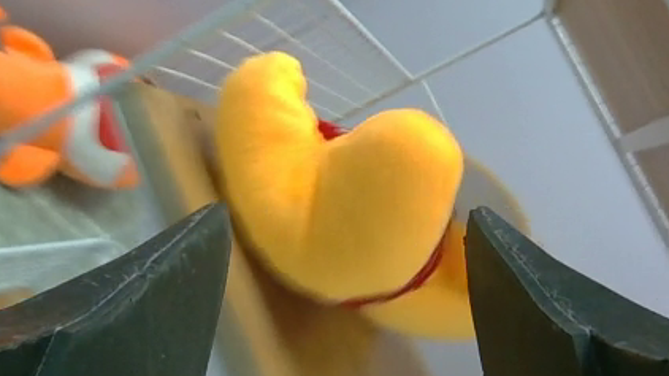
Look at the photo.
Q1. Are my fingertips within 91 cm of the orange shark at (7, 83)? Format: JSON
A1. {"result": true}

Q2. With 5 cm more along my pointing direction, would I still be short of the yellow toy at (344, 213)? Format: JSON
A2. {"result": false}

